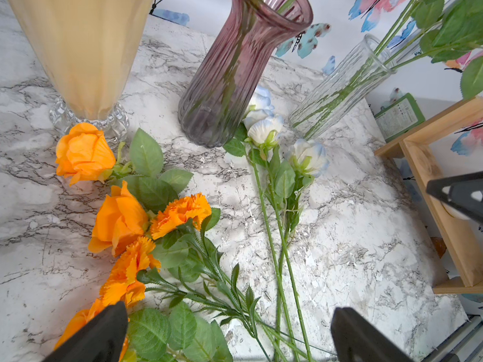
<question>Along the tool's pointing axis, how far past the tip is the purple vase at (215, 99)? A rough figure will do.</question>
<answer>10in</answer>
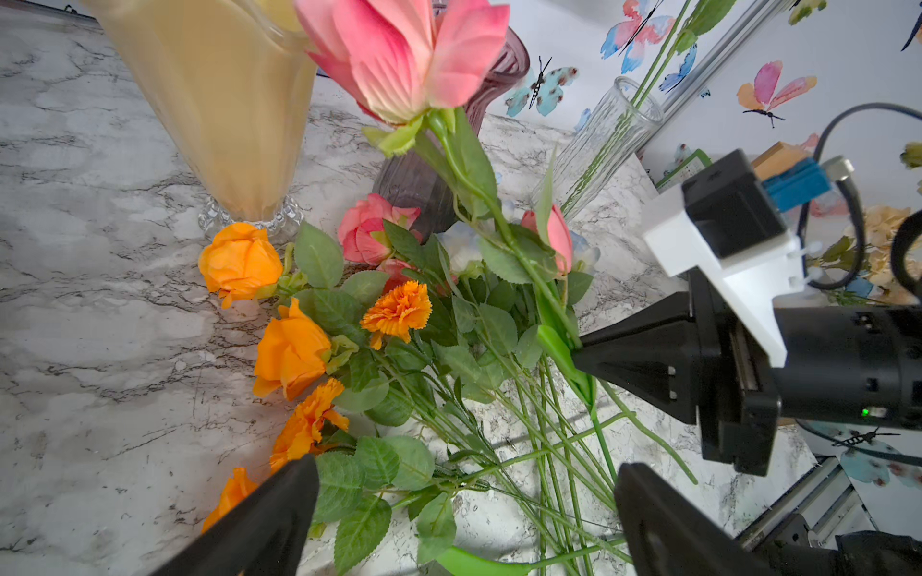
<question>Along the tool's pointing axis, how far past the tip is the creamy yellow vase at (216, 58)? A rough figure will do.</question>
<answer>5in</answer>
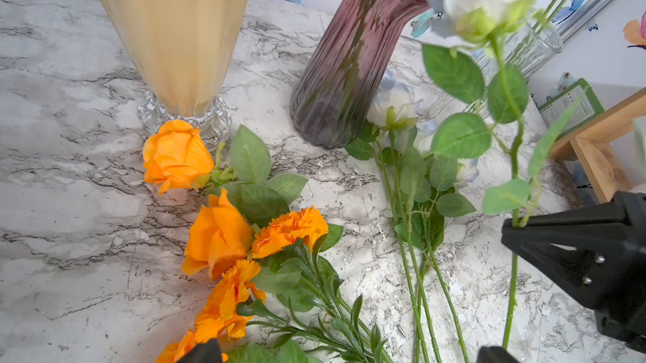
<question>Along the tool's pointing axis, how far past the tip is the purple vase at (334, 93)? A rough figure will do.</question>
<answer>11in</answer>
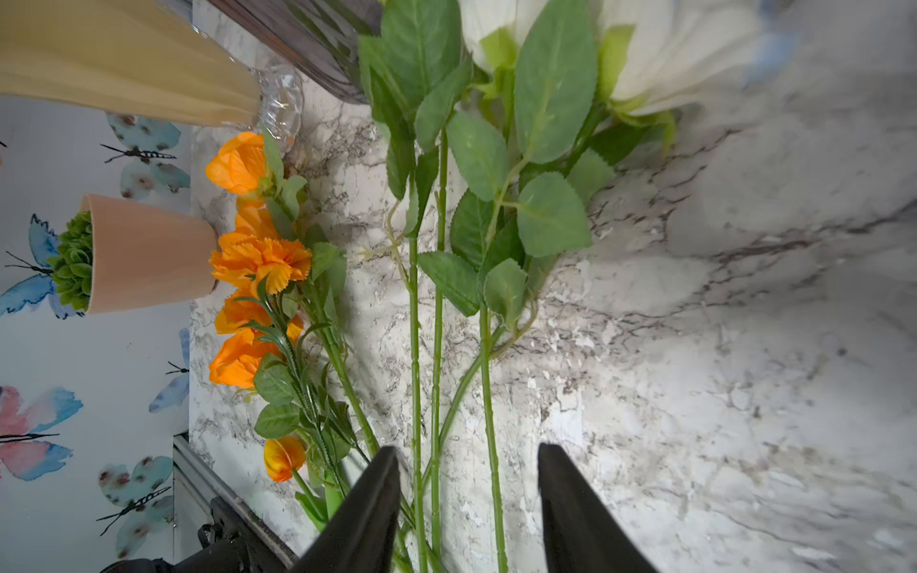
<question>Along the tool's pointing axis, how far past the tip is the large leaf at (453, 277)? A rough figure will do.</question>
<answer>4in</answer>
